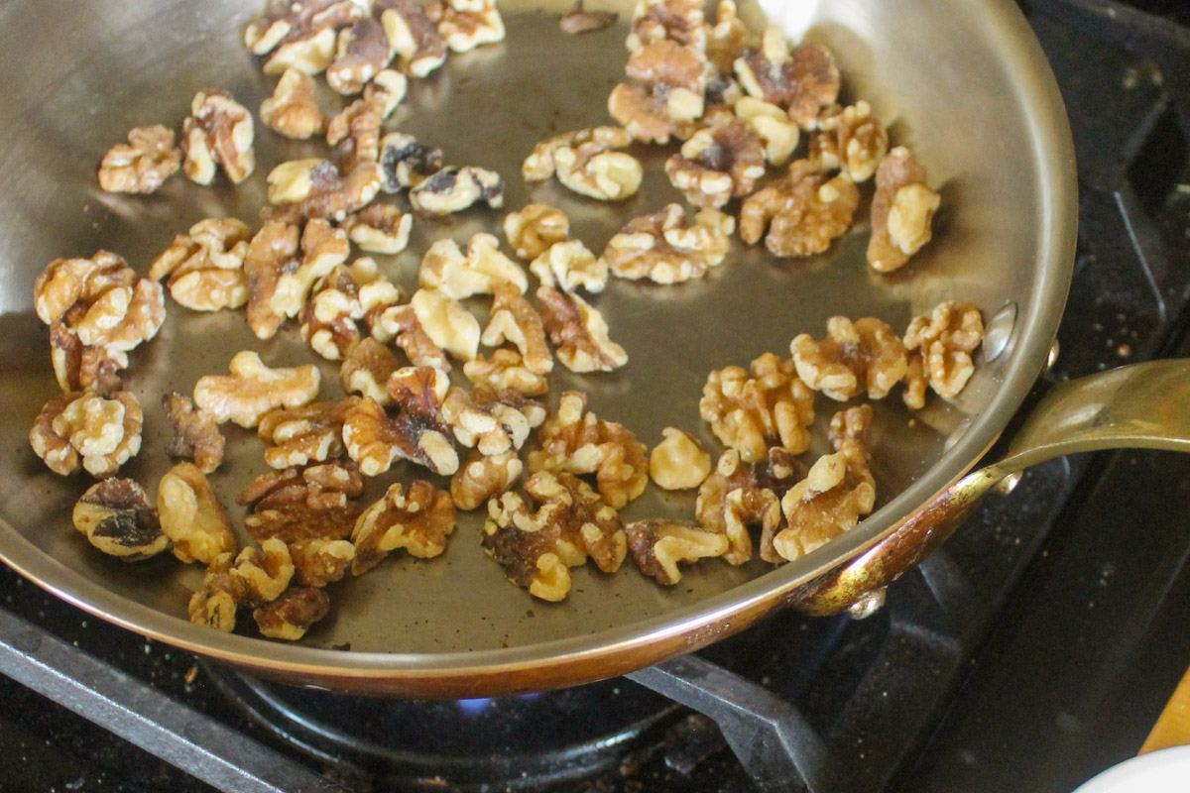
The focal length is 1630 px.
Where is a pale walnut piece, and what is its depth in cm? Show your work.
Location: (827, 493)
Edges: (779, 561), (871, 409)
Size in pixels = sqrt((871 - 779)^2 + (561 - 409)^2) = 178 px
Real size ≈ 3.1 cm
Distance = focal length * real size / size in pixels = 1630 * 3.1 / 178 = 28.4 cm
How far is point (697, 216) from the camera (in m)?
0.337
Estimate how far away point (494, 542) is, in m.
0.289
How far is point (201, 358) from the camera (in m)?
0.320
